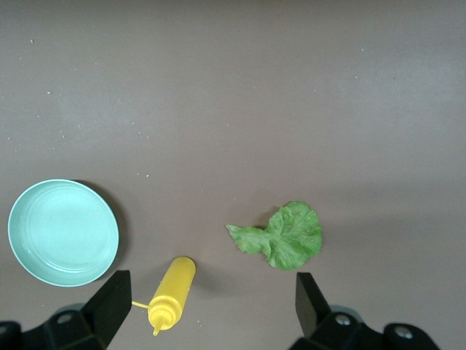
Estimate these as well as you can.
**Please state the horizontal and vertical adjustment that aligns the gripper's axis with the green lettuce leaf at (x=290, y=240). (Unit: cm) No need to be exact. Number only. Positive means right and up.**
11, -9

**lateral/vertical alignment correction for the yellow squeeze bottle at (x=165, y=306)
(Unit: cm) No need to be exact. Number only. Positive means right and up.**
-8, -14

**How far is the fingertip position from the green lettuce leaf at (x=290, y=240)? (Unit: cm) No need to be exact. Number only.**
36

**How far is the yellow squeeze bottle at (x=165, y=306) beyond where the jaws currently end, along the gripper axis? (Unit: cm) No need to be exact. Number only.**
20

